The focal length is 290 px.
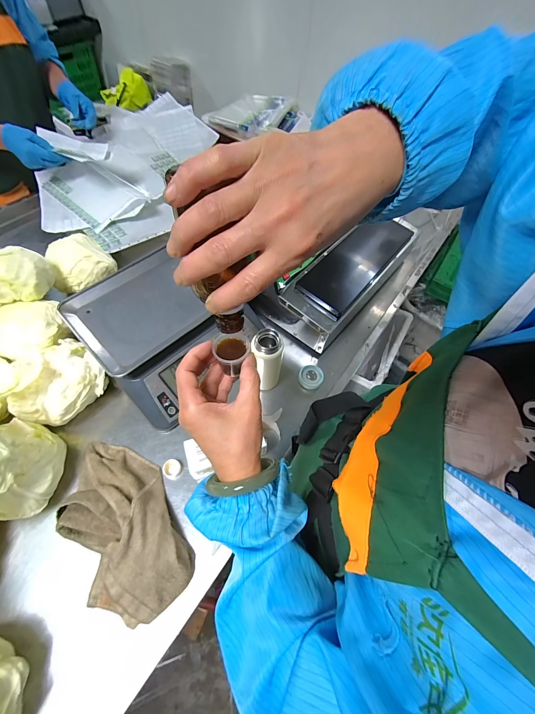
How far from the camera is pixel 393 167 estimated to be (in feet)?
0.61

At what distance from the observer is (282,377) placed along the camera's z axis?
26.12 inches

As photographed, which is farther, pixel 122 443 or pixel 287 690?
pixel 122 443

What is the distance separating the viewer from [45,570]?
0.47 metres

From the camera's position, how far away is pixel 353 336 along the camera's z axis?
2.419 ft

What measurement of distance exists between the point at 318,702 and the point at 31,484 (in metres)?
0.49

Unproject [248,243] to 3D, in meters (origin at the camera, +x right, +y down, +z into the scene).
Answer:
(-0.011, -0.069, 0.175)

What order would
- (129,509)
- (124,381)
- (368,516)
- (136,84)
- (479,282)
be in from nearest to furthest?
(368,516) → (479,282) → (129,509) → (124,381) → (136,84)

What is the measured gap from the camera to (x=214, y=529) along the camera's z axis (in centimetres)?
25.2

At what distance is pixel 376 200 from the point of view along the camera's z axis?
19.6 centimetres

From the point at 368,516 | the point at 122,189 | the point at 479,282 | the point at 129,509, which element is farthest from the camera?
the point at 122,189

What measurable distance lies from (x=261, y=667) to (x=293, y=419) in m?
0.40

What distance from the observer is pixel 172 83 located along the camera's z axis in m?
1.71

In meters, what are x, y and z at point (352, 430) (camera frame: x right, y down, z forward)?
(0.104, 0.089, 0.350)

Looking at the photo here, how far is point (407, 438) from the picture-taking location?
229mm

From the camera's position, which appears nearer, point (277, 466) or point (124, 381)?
point (277, 466)

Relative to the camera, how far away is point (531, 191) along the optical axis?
0.22 meters

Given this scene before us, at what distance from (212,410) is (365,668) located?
201 millimetres

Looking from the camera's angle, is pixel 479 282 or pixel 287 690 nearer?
pixel 287 690

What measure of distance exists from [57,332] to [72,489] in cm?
32.5

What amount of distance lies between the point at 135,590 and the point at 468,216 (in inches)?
25.42

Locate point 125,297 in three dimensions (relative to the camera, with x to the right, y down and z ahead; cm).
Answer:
(-30.9, -12.9, 62.5)

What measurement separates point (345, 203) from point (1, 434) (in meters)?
0.54
